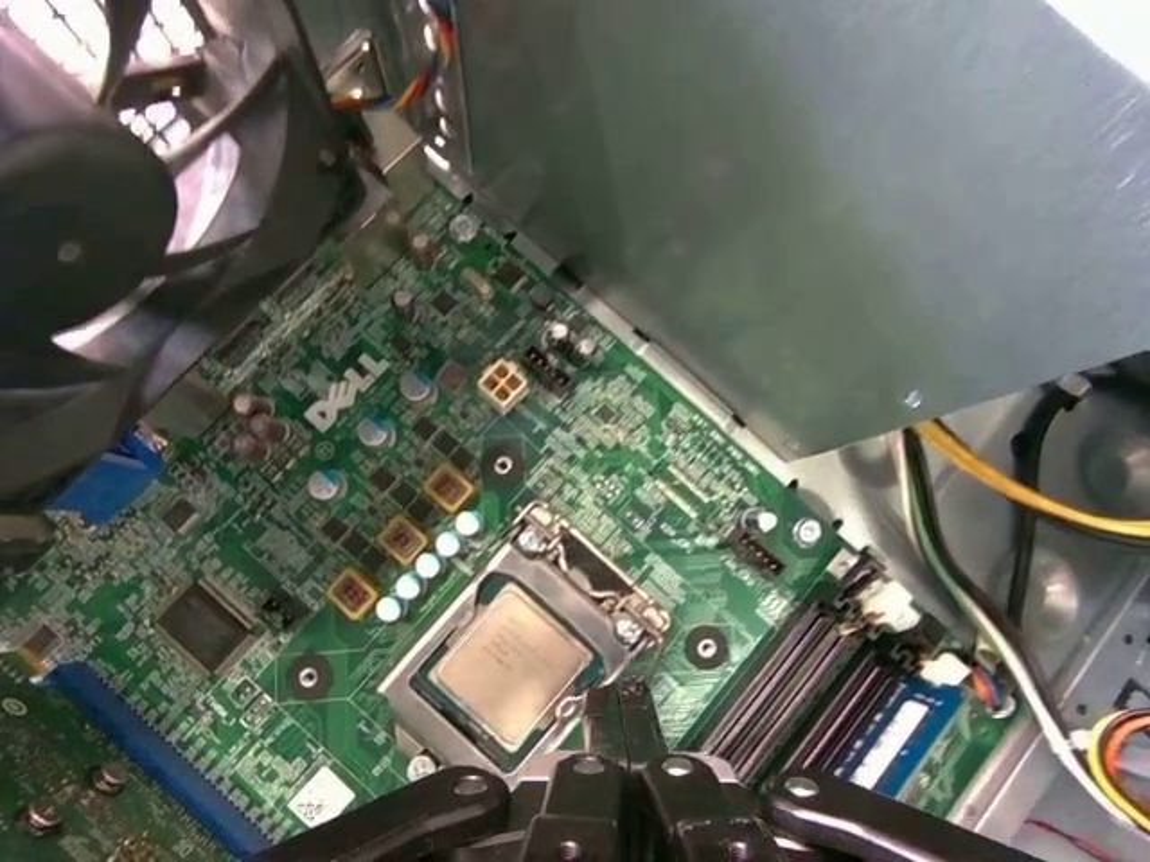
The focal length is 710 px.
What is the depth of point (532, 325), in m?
0.206
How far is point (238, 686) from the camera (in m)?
0.185
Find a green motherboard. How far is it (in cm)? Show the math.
Position in the image: (401, 387)
Edge pixels: (227, 792), (628, 348)
Apparent span = √((628 - 227)² + (792 - 348)²) = 598 px
Real span ≈ 16.0 cm
Distance = focal length · real span / apparent span = 710 · 16.0 / 598 = 19.0 cm
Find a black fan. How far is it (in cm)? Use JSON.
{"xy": [94, 207], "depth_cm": 9.9}
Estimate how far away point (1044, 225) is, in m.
0.089
